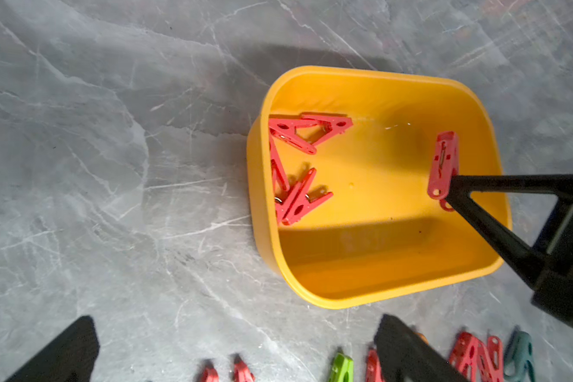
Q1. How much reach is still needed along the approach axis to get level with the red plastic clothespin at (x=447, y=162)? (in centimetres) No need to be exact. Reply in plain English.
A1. Measured along the approach axis, the fingertips are short of the red plastic clothespin at (x=447, y=162) by 11 centimetres.

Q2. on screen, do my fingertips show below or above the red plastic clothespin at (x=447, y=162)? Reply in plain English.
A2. The fingertips appear below the red plastic clothespin at (x=447, y=162) in the shot.

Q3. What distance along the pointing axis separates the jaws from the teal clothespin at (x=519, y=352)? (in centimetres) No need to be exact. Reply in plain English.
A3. Only counting the approach direction, the teal clothespin at (x=519, y=352) is forward of the fingertip plane by 13 centimetres.

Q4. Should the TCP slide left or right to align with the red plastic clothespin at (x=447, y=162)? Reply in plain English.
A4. With the gripper as reference, the red plastic clothespin at (x=447, y=162) sits to the right.

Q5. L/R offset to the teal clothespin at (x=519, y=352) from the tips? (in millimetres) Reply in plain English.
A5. Compared with the fingertips, the teal clothespin at (x=519, y=352) sits off to the side by 306 millimetres to the right.

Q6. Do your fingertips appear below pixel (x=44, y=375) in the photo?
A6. No.

